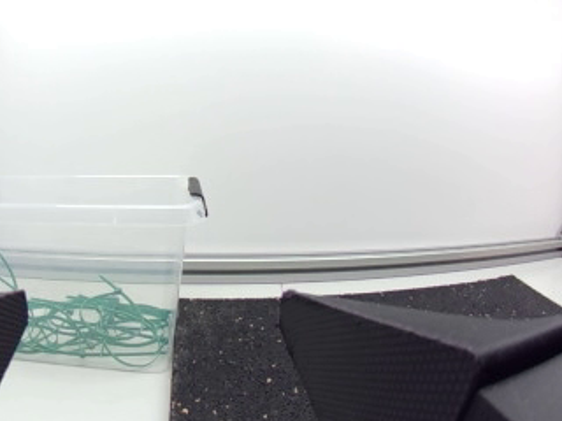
* **range to point (11, 132):** 52 centimeters
* **camera-nearest of point (111, 288) and point (301, 90):** point (111, 288)
* **point (232, 132) camera distance:** 61 centimeters
